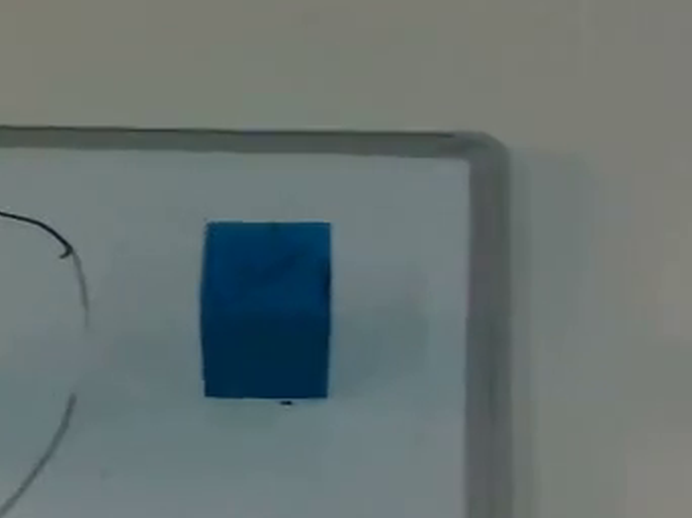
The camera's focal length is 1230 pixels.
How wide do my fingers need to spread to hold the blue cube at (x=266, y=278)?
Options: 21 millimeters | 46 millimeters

46 millimeters

